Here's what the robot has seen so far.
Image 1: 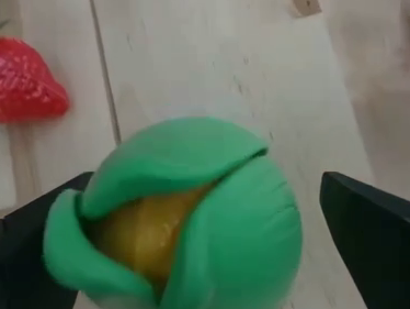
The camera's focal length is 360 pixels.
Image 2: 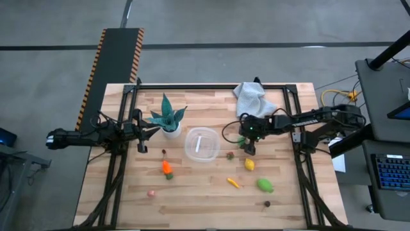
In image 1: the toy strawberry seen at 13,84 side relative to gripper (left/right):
Left
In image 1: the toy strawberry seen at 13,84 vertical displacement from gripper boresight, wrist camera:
Up by 2.7 cm
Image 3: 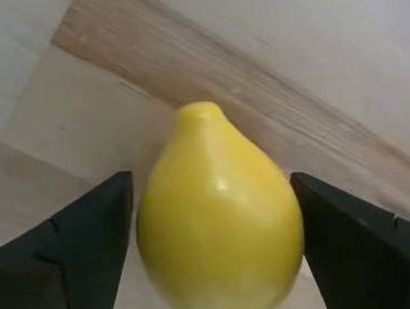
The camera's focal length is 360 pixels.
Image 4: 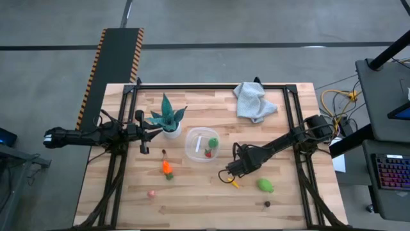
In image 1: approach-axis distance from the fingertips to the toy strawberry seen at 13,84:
2.1 cm
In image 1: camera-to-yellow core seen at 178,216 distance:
6.4 cm
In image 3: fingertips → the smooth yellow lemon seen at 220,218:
3.1 cm
